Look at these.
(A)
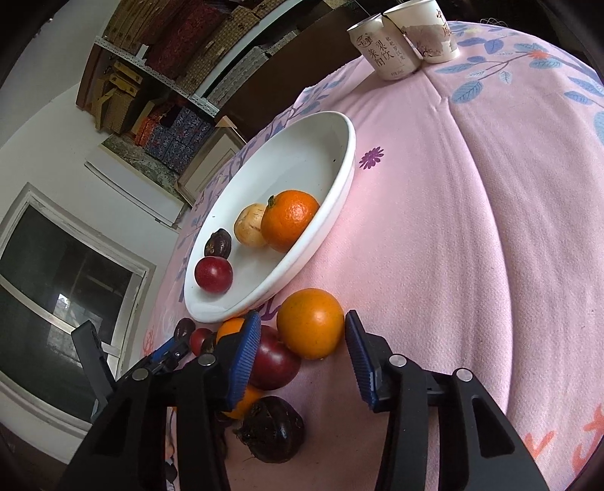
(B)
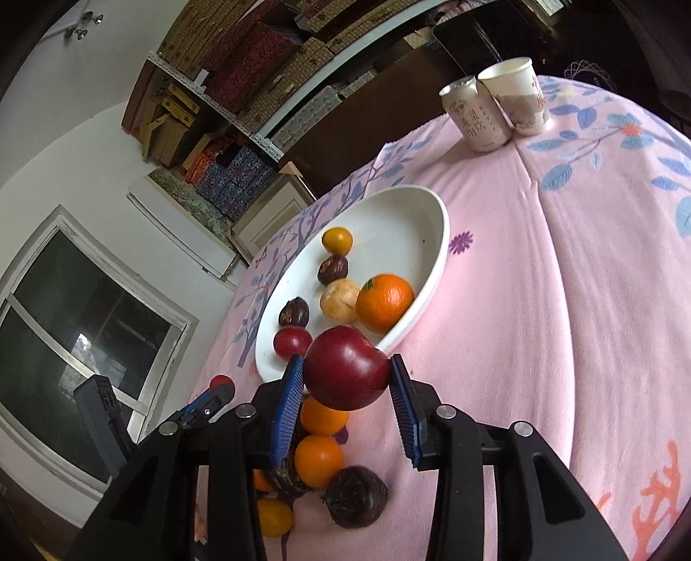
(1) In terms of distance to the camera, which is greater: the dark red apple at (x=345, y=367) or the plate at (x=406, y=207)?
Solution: The plate
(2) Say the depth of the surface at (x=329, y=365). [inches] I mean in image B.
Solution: Approx. 4.2 inches
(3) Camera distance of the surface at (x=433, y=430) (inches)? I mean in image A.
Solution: Approx. 2.6 inches
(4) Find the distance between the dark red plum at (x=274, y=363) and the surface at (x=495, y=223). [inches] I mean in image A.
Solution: Approx. 5.4 inches
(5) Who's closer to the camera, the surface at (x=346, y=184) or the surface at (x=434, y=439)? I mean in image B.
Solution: The surface at (x=434, y=439)
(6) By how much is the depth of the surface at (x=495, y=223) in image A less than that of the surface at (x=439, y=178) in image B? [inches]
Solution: 8.5 inches
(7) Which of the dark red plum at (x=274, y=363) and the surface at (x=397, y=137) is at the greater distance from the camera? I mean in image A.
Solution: The surface at (x=397, y=137)
